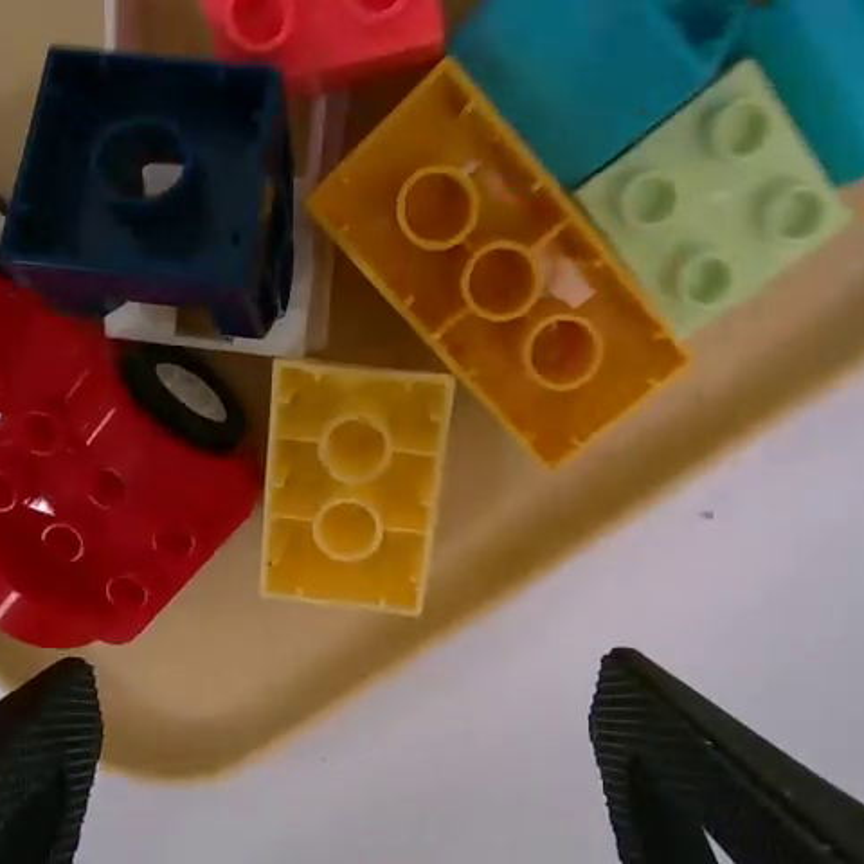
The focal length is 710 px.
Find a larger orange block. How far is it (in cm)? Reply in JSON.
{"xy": [508, 236], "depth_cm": 11.7}
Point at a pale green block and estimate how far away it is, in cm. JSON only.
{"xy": [735, 173], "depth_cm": 10.9}
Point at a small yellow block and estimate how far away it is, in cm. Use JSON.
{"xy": [355, 485], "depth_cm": 13.2}
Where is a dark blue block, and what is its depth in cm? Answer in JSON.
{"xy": [76, 269], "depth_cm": 9.3}
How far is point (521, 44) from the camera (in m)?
0.109
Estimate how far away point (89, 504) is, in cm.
13.3
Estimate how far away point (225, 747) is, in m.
0.180
